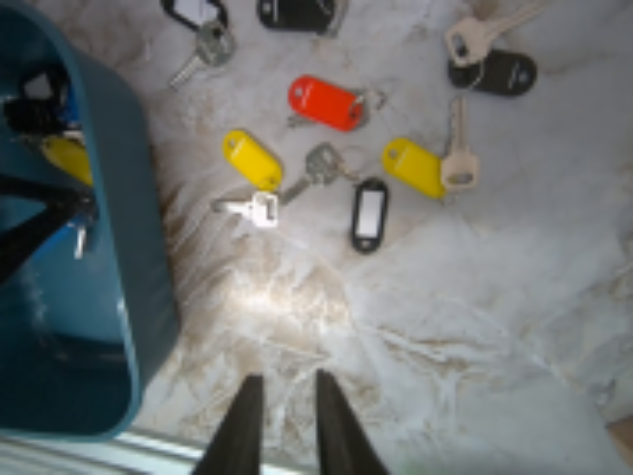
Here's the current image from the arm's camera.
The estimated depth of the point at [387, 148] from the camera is 7.1 in.
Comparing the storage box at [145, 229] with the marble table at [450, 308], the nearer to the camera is the storage box.
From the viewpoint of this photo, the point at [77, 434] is 6.3 in away.
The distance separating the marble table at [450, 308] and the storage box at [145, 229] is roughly 8.6 in.
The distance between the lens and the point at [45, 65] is 6.5 in.
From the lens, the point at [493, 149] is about 7.1 in away.
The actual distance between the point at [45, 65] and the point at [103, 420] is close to 9.1 in.
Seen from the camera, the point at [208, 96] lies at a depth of 7.1 in.
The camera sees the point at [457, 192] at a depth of 7.3 in.
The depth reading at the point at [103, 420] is 6.6 in.
